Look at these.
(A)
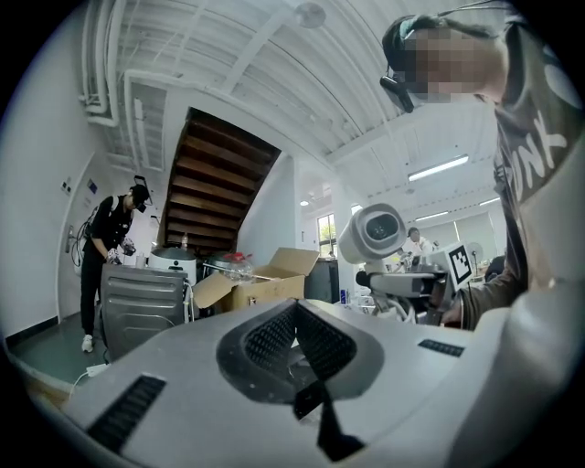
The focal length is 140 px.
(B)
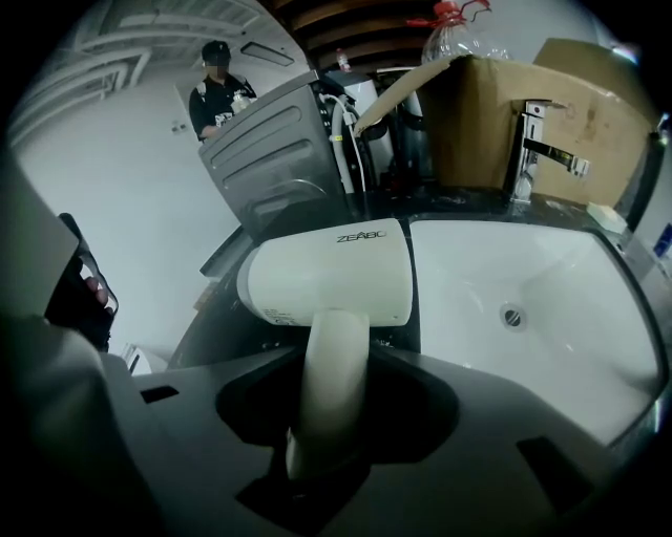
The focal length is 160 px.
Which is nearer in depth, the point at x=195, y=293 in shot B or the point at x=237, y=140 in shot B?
Between the point at x=195, y=293 in shot B and the point at x=237, y=140 in shot B, the one more in the foreground is the point at x=237, y=140 in shot B.

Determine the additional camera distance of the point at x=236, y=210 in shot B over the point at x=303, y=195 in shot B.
The point at x=236, y=210 in shot B is farther from the camera than the point at x=303, y=195 in shot B by 0.3 feet.

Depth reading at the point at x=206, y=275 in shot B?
The depth at the point at x=206, y=275 in shot B is 4.6 feet.

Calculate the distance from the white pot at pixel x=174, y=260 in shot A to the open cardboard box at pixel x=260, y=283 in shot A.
distance from the white pot at pixel x=174, y=260 in shot A to the open cardboard box at pixel x=260, y=283 in shot A is roughly 3.5 feet

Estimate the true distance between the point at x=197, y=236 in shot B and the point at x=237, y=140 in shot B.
Taking depth into account, the point at x=197, y=236 in shot B and the point at x=237, y=140 in shot B are 5.1 feet apart.

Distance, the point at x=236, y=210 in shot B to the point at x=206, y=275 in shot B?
The estimated distance from the point at x=206, y=275 in shot B to the point at x=236, y=210 in shot B is 4.3 feet.

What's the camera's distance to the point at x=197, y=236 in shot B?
From where the picture was taken, the point at x=197, y=236 in shot B is about 4.5 feet away.

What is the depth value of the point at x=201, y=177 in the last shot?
The z-distance from the camera to the point at x=201, y=177 in the last shot is 4.3 feet.

